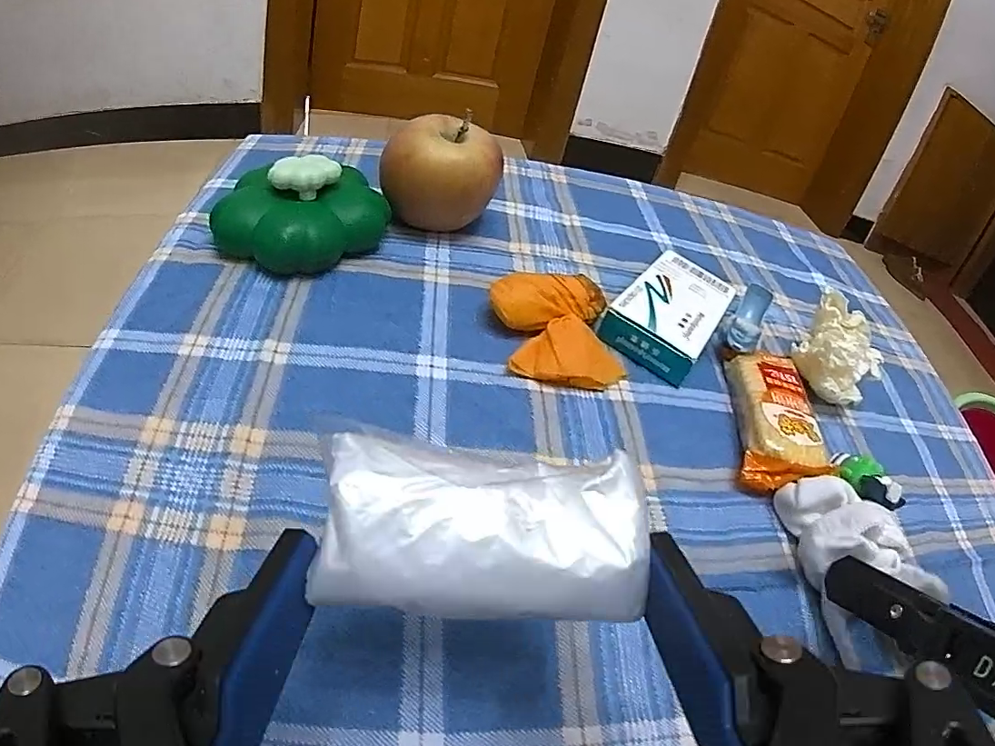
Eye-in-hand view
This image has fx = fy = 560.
The white tissue at [835, 356] has a depth from the camera of 25.1cm.
From the viewpoint of this photo, the small box at [669, 312] is 26.7cm away.
The camera sees the apple at [442, 168] at a depth of 27.7cm.
Edge to edge, the white plastic bag at [442, 532] spans 3.2cm.
